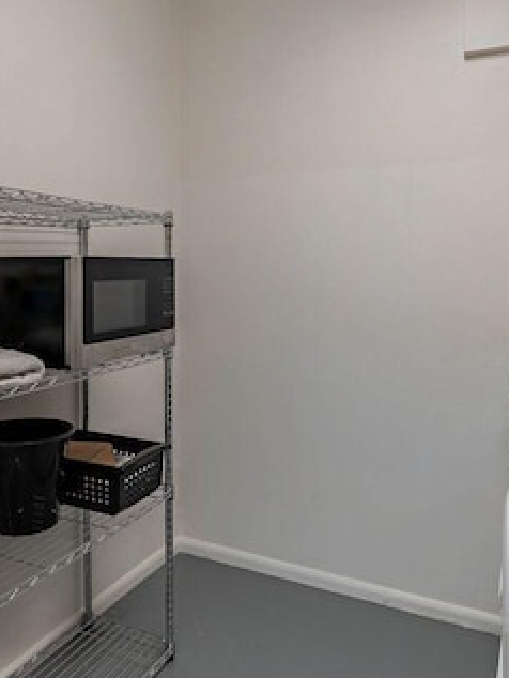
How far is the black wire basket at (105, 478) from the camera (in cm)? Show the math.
Edge pixels: (60, 475), (163, 475)
Actual size ≈ 28.6 cm
Apparent size = 163 − 60 = 103 px
Focal length ≈ 620 px
Distance from the camera = focal length × actual size ÷ apparent size = 620 × 28.6 ÷ 103 = 172.2 cm
